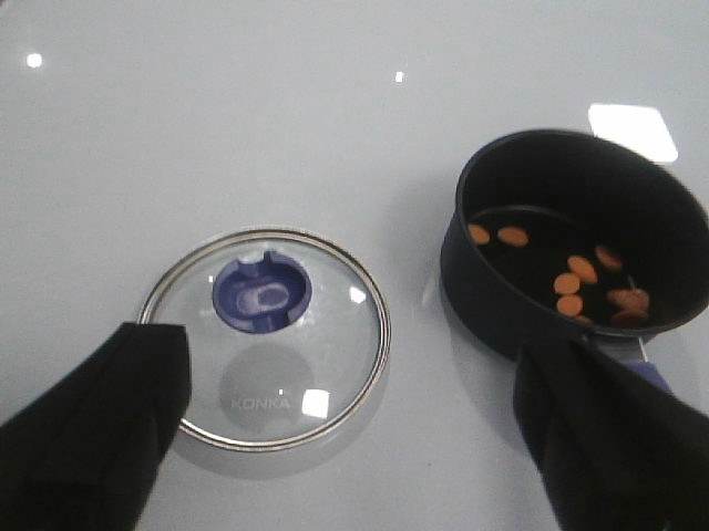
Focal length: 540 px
Which has the larger distance to the camera, the point at x=483, y=79 or the point at x=95, y=278?
[a] the point at x=483, y=79 [b] the point at x=95, y=278
Answer: a
Which has the larger distance to the camera, the point at x=480, y=160 or the point at x=287, y=157?
[a] the point at x=480, y=160 [b] the point at x=287, y=157
Answer: b
How far into the scene is the point at x=269, y=440, counting from the camera?
[a] 6.1 inches [b] 13.3 inches [c] 9.0 inches [d] 19.6 inches
Answer: b
Distance of the point at x=195, y=389 from the lens?
[a] 13.9 inches [b] 4.0 inches [c] 25.9 inches [d] 7.5 inches
Answer: a
Looking at this photo, what's the depth of the point at x=178, y=501?
[a] 6.3 inches [b] 3.1 inches [c] 12.5 inches
Answer: c
I want to know how far the point at x=195, y=389 is from the point at x=287, y=157.
[a] 8.6 inches [b] 4.4 inches [c] 16.5 inches
Answer: a
